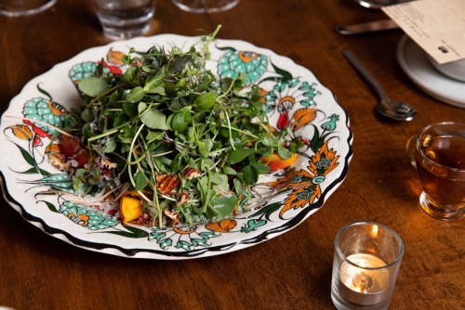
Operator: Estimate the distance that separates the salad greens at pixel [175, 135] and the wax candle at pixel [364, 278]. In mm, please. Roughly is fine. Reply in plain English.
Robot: That's roughly 194mm.
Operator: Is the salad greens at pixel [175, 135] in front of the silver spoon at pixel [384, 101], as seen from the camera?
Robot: Yes.
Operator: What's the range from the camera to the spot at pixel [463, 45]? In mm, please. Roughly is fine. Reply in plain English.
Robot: Approximately 820mm.
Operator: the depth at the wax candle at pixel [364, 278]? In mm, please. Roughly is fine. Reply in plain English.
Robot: I'd estimate 620mm.
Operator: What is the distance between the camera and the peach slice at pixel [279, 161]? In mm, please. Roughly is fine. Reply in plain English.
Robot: Somewhere near 739mm.
